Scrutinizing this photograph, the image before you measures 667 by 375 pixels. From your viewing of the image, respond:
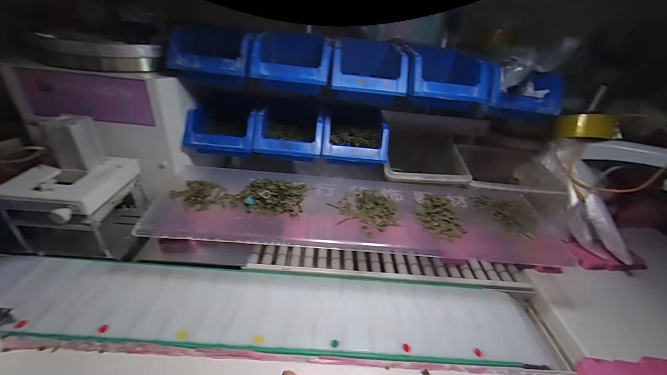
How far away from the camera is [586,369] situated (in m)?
0.367

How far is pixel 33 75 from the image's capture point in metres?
0.454

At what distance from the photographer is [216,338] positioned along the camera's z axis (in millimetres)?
360

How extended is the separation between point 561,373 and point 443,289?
16.8 centimetres

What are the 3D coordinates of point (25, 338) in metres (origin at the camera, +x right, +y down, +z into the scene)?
(-0.364, 0.178, 0.338)

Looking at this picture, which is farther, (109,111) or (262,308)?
(109,111)

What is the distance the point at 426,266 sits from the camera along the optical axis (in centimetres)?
50.8

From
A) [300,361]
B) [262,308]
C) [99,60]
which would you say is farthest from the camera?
[99,60]

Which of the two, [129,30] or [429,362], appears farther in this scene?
[129,30]

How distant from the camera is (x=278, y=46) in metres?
0.582

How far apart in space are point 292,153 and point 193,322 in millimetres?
307

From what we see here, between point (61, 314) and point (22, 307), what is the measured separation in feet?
0.155

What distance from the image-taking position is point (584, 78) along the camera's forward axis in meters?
0.866

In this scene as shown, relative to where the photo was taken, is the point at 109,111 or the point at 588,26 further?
the point at 588,26

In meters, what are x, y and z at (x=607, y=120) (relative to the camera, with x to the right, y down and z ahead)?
(0.529, -0.129, 0.553)

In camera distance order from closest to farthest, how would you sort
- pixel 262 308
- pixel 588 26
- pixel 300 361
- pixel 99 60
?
pixel 300 361, pixel 262 308, pixel 99 60, pixel 588 26

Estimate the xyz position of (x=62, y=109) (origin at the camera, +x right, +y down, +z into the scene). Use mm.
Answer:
(-458, -132, 484)

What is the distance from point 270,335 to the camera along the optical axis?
36.7cm

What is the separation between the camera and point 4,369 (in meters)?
0.329

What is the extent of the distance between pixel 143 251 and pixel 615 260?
854 millimetres

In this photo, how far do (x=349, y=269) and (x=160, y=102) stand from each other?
41.9 centimetres

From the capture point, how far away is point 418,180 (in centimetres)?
52.3

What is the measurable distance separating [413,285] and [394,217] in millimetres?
117
